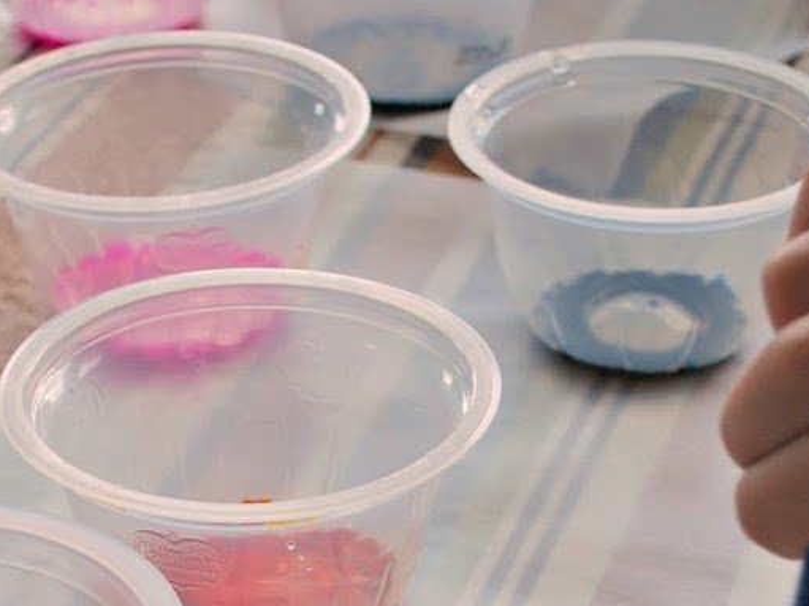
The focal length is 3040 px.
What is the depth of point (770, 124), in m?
0.662
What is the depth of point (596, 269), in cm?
62.2
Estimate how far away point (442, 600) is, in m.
0.570
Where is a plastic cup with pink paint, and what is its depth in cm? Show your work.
Position in the image: (258, 445)
Opposite edges: (0, 404), (447, 470)
Span in the image = √((447 - 0)² + (470 - 404)²) = 452 px
Actual span ≈ 8.6 cm
Distance = focal length · actual span / span in the image = 3040 · 8.6 / 452 = 57.8 cm
